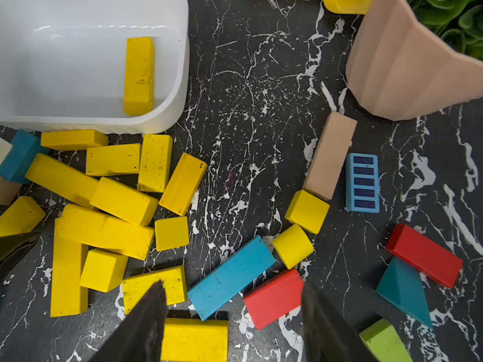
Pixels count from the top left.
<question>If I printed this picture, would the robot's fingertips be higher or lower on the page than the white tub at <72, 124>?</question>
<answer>The robot's fingertips are lower in the picture.</answer>
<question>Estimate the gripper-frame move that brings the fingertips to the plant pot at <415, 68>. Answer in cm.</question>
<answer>Using the gripper's own axes, the move from the fingertips to the plant pot at <415, 68> is 14.0 centimeters to the right, 6.7 centimeters up and 13.1 centimeters forward.</answer>
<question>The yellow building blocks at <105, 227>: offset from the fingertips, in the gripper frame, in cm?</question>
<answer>Measured from the fingertips in the tool frame, the yellow building blocks at <105, 227> lies 13.3 centimeters to the left, 7.6 centimeters down and 12.2 centimeters forward.</answer>
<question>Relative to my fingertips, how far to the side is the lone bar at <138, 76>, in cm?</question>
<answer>11.7 centimeters to the left to line up with the lone bar at <138, 76>.</answer>
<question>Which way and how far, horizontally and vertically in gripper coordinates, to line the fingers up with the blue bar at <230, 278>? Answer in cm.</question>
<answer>The alignment correction needed for the blue bar at <230, 278> in the end effector's frame is 0.6 centimeters to the left and 11.3 centimeters down.</answer>
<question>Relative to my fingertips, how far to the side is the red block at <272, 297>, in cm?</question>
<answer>3.6 centimeters to the right to line up with the red block at <272, 297>.</answer>
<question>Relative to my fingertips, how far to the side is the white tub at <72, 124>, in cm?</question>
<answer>15.6 centimeters to the left to line up with the white tub at <72, 124>.</answer>
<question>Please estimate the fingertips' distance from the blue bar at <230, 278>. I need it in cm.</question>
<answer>The fingertips are 14.9 centimeters from the blue bar at <230, 278>.</answer>
